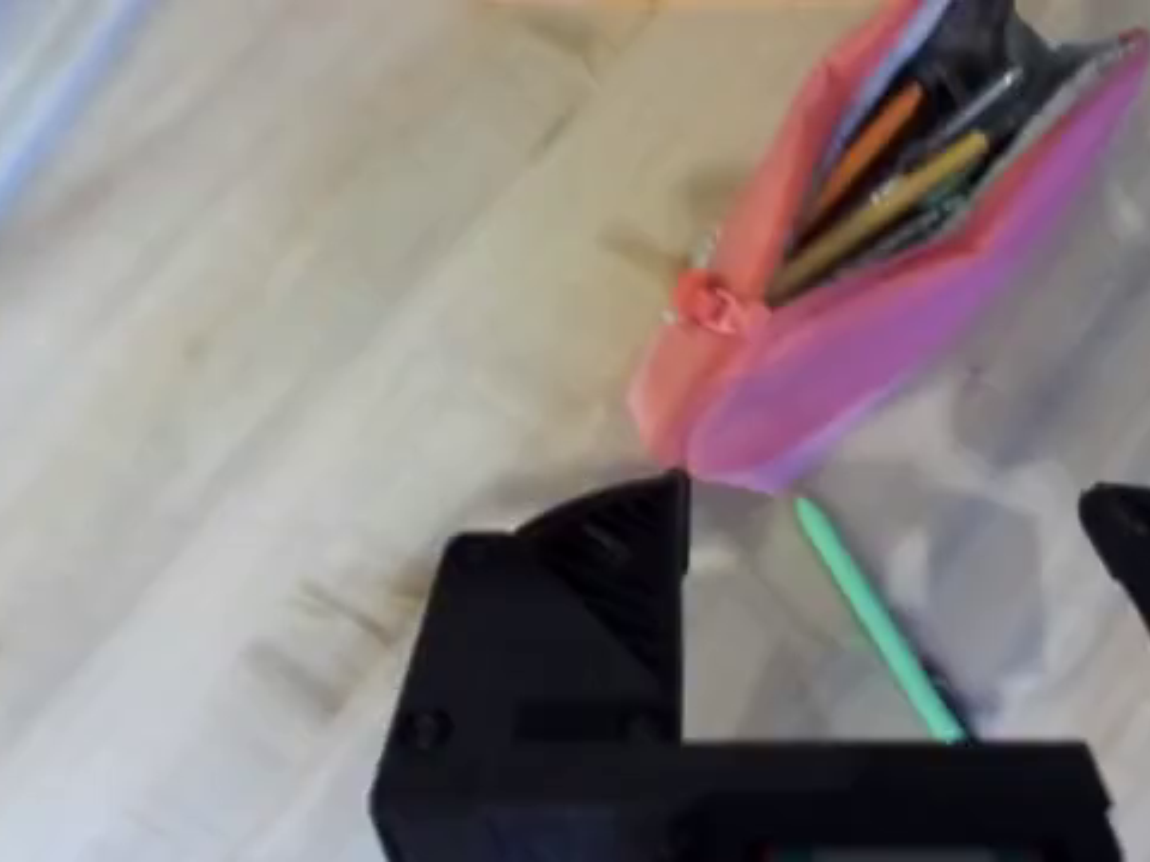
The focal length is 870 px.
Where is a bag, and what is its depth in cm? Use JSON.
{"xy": [770, 372], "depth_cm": 28.4}
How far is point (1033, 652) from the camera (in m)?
0.354
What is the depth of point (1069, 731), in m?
0.350
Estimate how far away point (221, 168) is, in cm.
38.0
